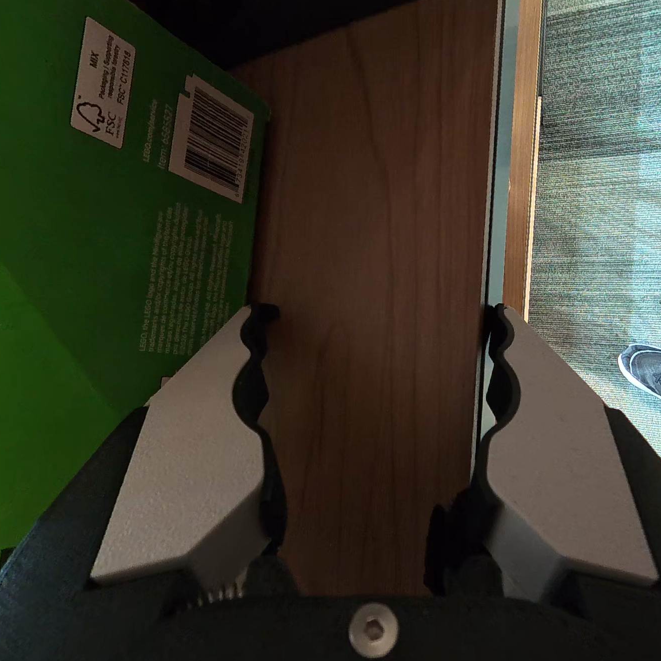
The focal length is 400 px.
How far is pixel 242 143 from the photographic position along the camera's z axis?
149 mm

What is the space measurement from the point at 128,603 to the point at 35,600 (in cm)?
1.3

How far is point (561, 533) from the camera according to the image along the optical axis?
58 mm

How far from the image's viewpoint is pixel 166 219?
0.422ft

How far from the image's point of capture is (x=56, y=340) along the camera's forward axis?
4.25 inches

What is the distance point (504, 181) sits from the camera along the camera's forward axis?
0.16 metres

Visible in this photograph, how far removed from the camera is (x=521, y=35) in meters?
0.61

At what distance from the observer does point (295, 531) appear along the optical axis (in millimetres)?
139

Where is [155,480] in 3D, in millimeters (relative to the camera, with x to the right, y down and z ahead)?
(-30, 27, 76)

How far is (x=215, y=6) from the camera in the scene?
0.479 ft

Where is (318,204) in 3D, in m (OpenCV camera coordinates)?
(-0.002, -0.045, 0.148)

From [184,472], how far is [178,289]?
0.07 metres

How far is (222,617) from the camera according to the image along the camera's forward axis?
51 mm

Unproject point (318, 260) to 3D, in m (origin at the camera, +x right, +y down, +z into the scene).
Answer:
(-0.002, -0.024, 0.146)

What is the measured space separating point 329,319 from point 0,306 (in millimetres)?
84

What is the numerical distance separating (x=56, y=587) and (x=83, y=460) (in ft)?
0.19
